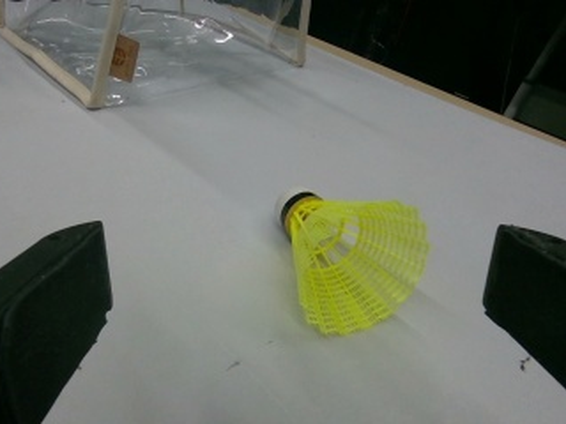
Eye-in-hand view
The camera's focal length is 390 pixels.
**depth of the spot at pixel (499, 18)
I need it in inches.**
58.5

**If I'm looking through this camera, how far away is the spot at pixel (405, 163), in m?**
0.304

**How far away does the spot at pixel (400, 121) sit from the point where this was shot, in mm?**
365

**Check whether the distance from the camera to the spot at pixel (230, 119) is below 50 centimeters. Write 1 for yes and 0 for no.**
1

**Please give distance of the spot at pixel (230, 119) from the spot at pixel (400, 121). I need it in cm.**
16.1

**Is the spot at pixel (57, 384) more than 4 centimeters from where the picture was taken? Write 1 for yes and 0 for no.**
1

